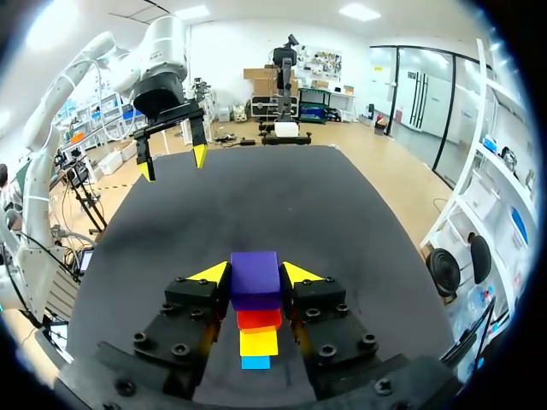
Of point (325,85) and point (251,267), the one nearer the lens is point (251,267).
Seen from the camera, of point (355,114) and point (195,252) the further one is point (355,114).
Point (214,129) appears at a camera distance of 3.2 m.
From the lens, point (338,59) is about 3.1 m away.
Point (283,166) sits 0.5 m from the camera.
The segment joining point (251,267) and point (283,166) has a length of 0.4 m.
